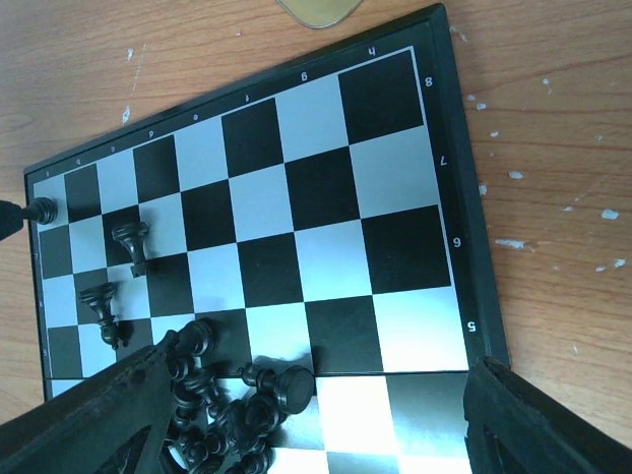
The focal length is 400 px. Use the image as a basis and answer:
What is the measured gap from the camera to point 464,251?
148mm

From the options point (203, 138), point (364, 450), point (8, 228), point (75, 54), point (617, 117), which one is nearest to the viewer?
point (617, 117)

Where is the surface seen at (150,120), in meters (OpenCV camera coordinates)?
(-0.091, -0.064, 0.216)

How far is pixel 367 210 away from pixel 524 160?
64mm

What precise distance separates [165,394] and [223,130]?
0.448 ft

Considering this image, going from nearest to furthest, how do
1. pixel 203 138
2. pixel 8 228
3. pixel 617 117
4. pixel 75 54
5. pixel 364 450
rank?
pixel 617 117, pixel 364 450, pixel 203 138, pixel 8 228, pixel 75 54

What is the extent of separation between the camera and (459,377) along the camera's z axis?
5.87 inches

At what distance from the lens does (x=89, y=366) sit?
23.7cm

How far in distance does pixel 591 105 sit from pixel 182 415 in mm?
223

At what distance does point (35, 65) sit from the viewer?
0.952 feet

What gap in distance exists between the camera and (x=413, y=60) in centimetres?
15.6

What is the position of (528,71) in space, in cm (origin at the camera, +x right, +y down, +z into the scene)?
(8.3, -6.5, 15.3)

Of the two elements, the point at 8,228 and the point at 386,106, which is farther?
the point at 8,228

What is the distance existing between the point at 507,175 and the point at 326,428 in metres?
0.13

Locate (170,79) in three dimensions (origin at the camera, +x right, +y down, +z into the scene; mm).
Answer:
(-86, -93, 233)

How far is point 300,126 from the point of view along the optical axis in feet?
0.58

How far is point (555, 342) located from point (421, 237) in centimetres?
6.4

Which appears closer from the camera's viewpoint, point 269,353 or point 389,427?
point 389,427

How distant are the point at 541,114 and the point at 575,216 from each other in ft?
0.13

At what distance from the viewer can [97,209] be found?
0.771 ft

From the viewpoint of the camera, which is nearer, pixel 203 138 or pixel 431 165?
pixel 431 165

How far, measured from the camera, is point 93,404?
0.07 m

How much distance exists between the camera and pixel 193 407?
0.619 ft
